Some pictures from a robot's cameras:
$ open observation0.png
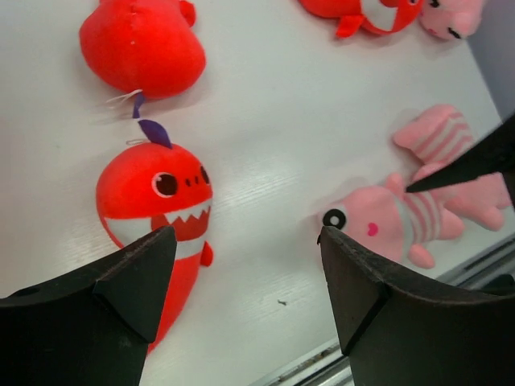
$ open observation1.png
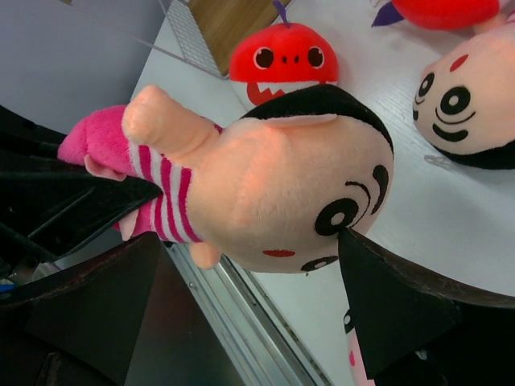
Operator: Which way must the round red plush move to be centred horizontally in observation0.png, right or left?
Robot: Right.
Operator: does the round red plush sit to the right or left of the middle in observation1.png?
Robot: Right.
